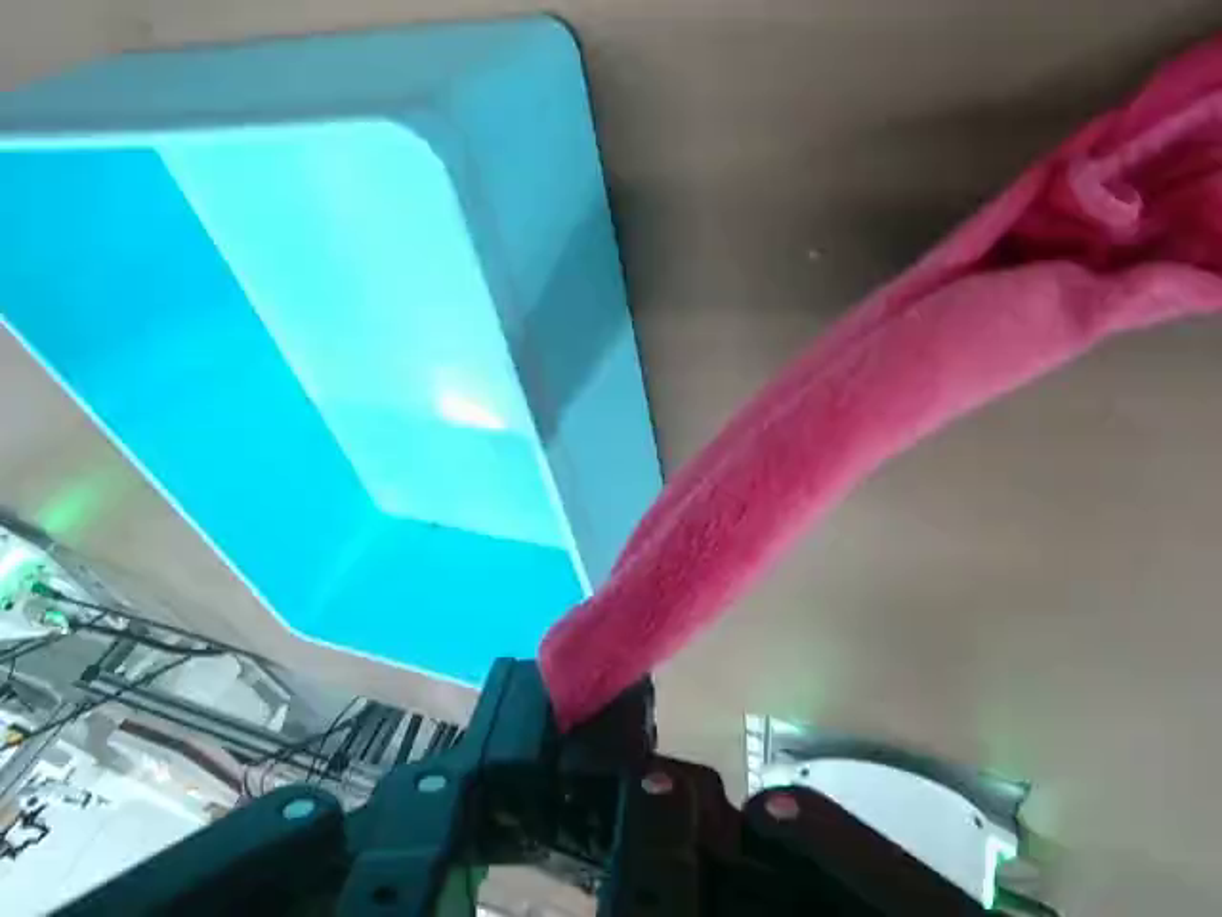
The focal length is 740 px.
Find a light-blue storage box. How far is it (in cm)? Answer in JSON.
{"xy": [342, 363], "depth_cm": 40.9}
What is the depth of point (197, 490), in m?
0.391
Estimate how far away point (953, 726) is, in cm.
47.2
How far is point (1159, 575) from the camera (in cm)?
31.7
